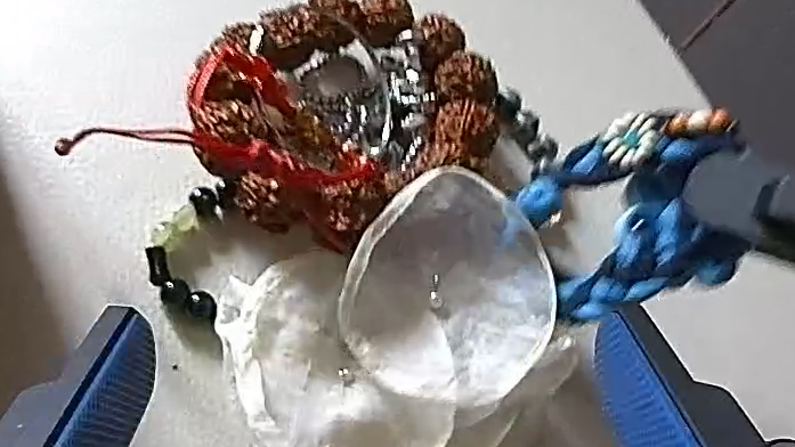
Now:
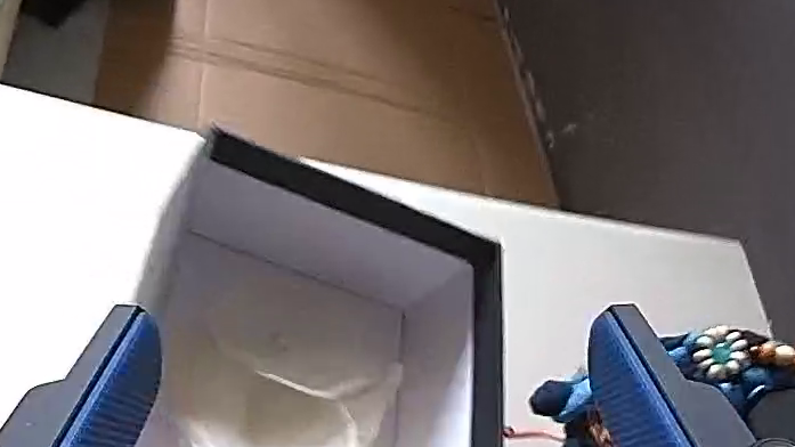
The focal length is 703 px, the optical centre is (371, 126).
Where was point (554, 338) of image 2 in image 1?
[201, 20]
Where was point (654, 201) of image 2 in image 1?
out of view
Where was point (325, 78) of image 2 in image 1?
out of view
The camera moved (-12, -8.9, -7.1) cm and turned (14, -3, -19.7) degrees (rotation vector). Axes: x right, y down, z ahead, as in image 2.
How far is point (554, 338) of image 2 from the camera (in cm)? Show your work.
Match in image 1: (201, 20)
Lens distortion: too large to triangulate
Estimated depth ≈ 29.7 cm
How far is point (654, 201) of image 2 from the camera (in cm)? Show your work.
Match in image 1: out of view, so can't triangulate
Estimated depth ≈ 90.2 cm
